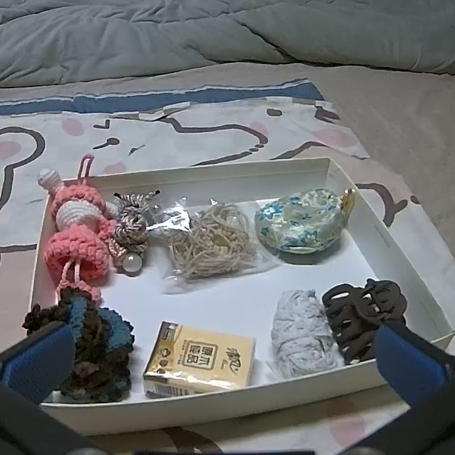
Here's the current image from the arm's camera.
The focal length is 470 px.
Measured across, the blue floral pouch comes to 9 cm.
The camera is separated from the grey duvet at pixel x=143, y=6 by 84 cm.
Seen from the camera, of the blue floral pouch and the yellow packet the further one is the blue floral pouch.
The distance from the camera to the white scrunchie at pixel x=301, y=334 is 33 cm.
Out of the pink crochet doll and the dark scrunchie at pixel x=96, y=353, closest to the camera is the dark scrunchie.
